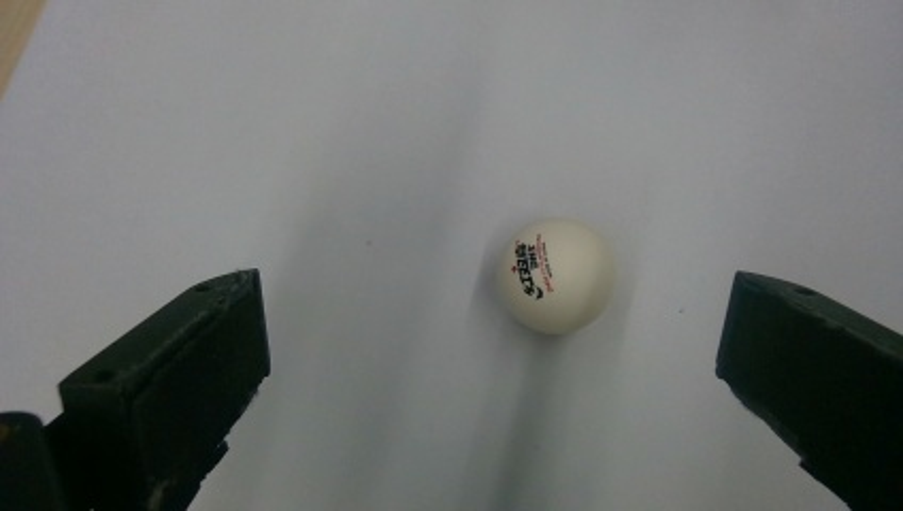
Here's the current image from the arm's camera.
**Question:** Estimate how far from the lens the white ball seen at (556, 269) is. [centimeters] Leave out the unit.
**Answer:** 14.7

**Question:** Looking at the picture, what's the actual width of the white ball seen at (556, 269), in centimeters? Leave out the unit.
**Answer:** 3.7

